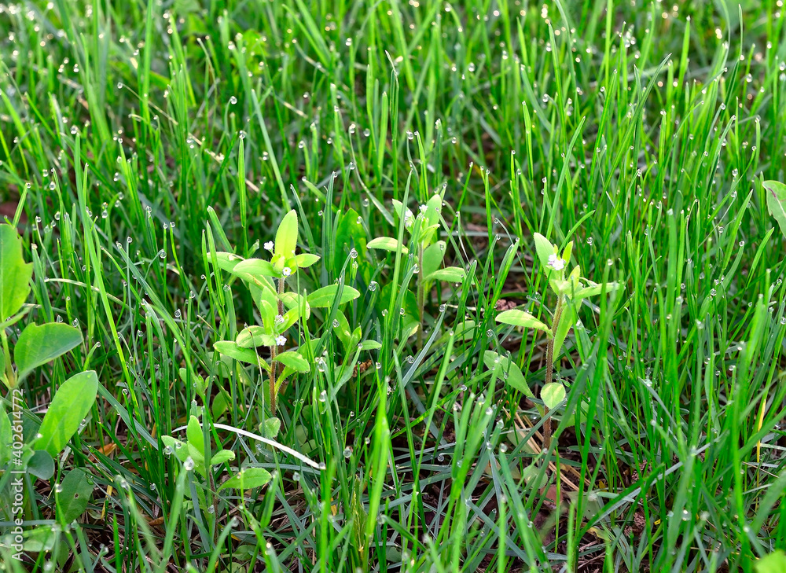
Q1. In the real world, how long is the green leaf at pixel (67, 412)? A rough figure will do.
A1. 1 inch

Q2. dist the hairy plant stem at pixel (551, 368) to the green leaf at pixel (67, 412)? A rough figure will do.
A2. 6 inches

